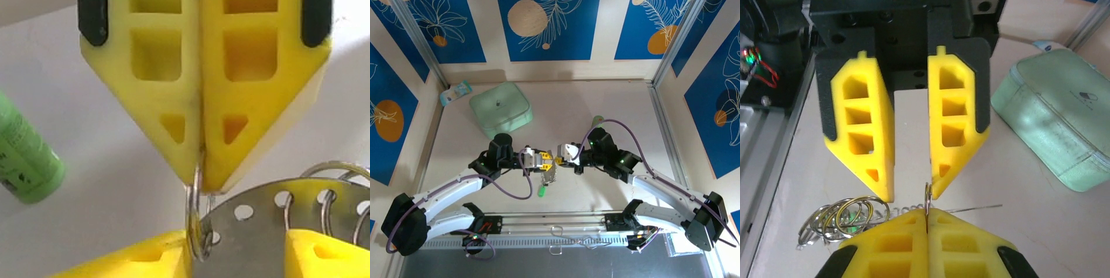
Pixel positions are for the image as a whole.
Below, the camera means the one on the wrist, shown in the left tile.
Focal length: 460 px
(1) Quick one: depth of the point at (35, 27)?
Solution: 66.9 centimeters
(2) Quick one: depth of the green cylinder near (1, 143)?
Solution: 38.2 centimeters
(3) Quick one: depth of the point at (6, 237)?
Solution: 41.8 centimeters
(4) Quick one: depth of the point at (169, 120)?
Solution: 9.3 centimeters
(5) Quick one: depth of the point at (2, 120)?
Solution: 37.6 centimeters
